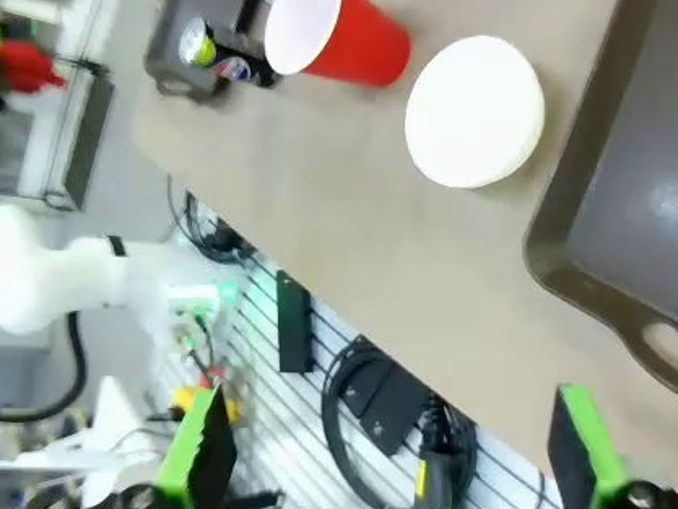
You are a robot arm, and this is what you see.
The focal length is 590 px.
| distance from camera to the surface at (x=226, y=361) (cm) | 96.4 |
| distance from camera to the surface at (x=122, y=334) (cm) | 299.2 |
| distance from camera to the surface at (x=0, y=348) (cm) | 408.9 |
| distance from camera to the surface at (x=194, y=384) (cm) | 94.3 |
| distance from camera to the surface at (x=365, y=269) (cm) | 54.3 |
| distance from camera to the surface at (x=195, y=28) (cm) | 59.9 |
